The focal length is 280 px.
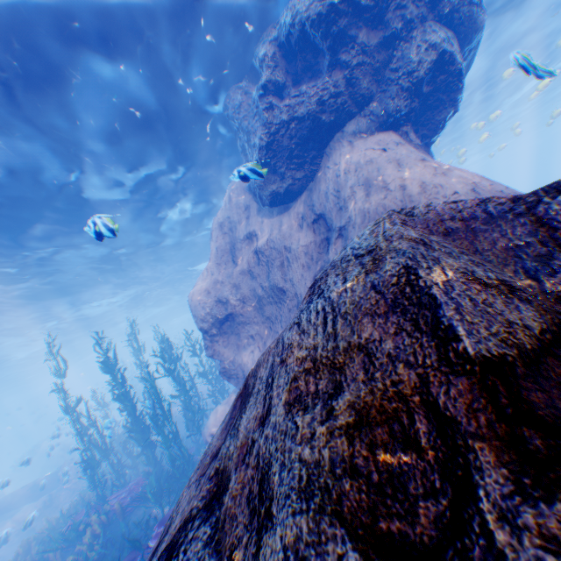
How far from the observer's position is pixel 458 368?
1047 millimetres

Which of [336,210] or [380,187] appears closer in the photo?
[380,187]

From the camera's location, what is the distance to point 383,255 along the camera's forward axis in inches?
67.3

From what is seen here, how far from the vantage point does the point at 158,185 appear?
1288cm

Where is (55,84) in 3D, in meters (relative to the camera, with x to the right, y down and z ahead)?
(-5.60, -4.88, 6.98)

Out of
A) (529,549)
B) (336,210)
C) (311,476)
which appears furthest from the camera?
(336,210)

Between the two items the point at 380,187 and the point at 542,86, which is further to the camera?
the point at 542,86

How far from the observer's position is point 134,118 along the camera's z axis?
29.4ft

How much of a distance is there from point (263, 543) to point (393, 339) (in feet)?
3.09

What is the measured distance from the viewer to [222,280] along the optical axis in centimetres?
1005

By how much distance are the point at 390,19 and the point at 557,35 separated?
68.9 feet

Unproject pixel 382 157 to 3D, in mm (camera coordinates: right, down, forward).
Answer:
(2393, -2886, 6574)

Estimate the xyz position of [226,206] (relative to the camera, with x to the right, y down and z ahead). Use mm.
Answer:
(-2117, -2909, 11016)

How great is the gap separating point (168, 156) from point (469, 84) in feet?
65.5

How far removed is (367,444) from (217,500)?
939 millimetres

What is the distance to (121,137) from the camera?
9.40m

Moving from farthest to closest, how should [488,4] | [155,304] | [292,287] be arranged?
1. [155,304]
2. [488,4]
3. [292,287]

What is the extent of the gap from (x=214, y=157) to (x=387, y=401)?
1367 centimetres

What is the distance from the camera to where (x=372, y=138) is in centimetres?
718

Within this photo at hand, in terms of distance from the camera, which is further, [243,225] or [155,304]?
[155,304]

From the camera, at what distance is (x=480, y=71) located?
1741 cm

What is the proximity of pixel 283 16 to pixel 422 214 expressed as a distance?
25.4ft

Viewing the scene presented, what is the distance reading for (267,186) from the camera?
8.66 meters
